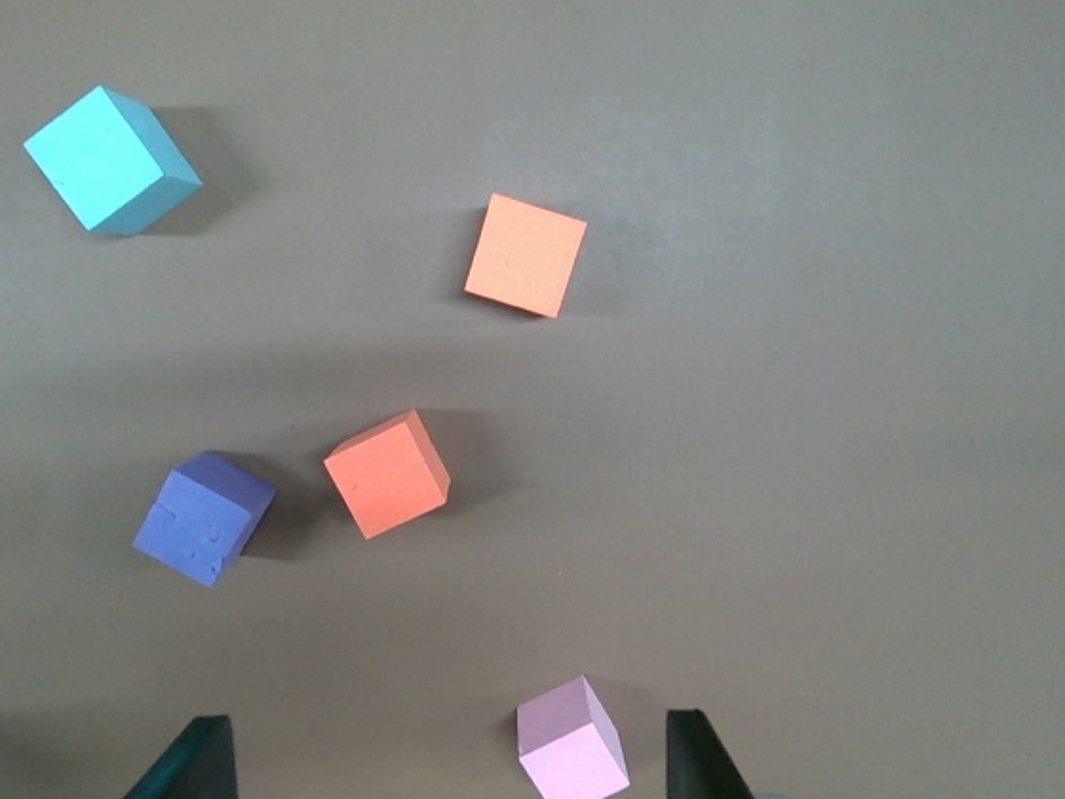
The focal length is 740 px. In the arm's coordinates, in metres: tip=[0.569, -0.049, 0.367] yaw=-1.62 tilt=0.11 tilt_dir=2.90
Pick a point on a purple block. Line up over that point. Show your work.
Purple block: at (206, 512)
Spot straight below the gripper: (490, 420)
Offset right in the picture ≈ -0.185 m
Offset up in the picture ≈ -0.047 m
Picture right, in the arm's axes = (cos(yaw), sin(yaw)) = (cos(-1.62), sin(-1.62)) = (-0.049, -0.999)
Picture up, in the arm's axes = (-sin(yaw), cos(yaw)) = (0.999, -0.049)
Move = offset right × picture right + offset up × picture up = -0.185 × (-0.049, -0.999) + (-0.047) × (0.999, -0.049) = (-0.038, 0.187) m
Goal = tip + move = (0.569, -0.049) + (-0.038, 0.187) = (0.531, 0.138) m
Distance to move = √((-0.038)² + 0.187²) = 0.191 m
Lined up before the move (within 0.02 m)? 0.191 ≥ 0.02, so no
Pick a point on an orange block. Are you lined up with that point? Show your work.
Orange block: at (527, 250)
Spot straight below the gripper: (490, 420)
Offset right in the picture ≈ 0.025 m
Offset up in the picture ≈ 0.114 m
Picture right, in the arm's axes = (cos(yaw), sin(yaw)) = (cos(-1.62), sin(-1.62)) = (-0.049, -0.999)
Picture up, in the arm's axes = (-sin(yaw), cos(yaw)) = (0.999, -0.049)
Move = offset right × picture right + offset up × picture up = 0.025 × (-0.049, -0.999) + 0.114 × (0.999, -0.049) = (0.113, -0.031) m
Goal = tip + move = (0.569, -0.049) + (0.113, -0.031) = (0.682, -0.080) m
Distance to move = √(0.113² + (-0.031)²) = 0.117 m
Lined up (within 0.02 m)? 0.117 ≥ 0.02, so no
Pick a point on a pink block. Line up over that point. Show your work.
Pink block: at (569, 754)
Spot straight below the gripper: (490, 420)
Offset right in the picture ≈ 0.053 m
Offset up in the picture ≈ -0.229 m
Picture right, in the arm's axes = (cos(yaw), sin(yaw)) = (cos(-1.62), sin(-1.62)) = (-0.049, -0.999)
Picture up, in the arm's axes = (-sin(yaw), cos(yaw)) = (0.999, -0.049)
Move = offset right × picture right + offset up × picture up = 0.053 × (-0.049, -0.999) + (-0.229) × (0.999, -0.049) = (-0.231, -0.042) m
Goal = tip + move = (0.569, -0.049) + (-0.231, -0.042) = (0.338, -0.091) m
Distance to move = √((-0.231)² + (-0.042)²) = 0.235 m
Lined up before the move (within 0.02 m)? 0.235 ≥ 0.02, so no
